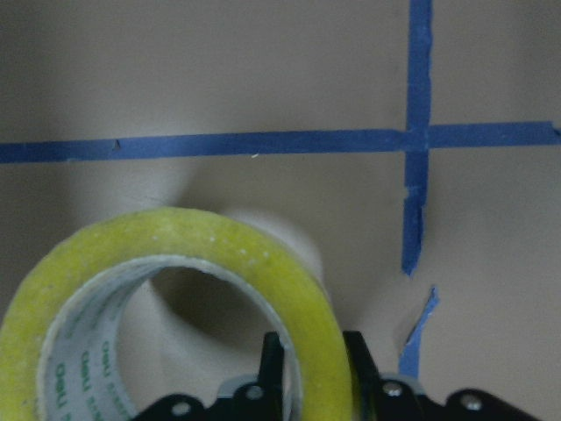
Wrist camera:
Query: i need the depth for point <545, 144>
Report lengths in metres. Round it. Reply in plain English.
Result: The picture puts point <545, 144> at a depth of 0.17 meters.
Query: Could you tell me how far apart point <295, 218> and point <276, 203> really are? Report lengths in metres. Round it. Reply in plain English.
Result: A string stretched from point <295, 218> to point <276, 203> would measure 0.01 meters.
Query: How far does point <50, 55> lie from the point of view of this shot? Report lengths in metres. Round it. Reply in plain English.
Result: In this image, the depth of point <50, 55> is roughly 0.19 meters.
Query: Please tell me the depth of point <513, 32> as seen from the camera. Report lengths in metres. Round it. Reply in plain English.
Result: The distance from the camera to point <513, 32> is 0.16 meters.
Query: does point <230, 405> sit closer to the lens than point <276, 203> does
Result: Yep.
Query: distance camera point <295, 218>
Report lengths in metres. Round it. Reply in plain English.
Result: From the lens, point <295, 218> is about 0.19 meters away.
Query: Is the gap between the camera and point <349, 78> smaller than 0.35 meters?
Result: Yep.
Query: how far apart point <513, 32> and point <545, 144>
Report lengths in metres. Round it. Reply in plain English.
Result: From point <513, 32> to point <545, 144> it is 0.05 meters.
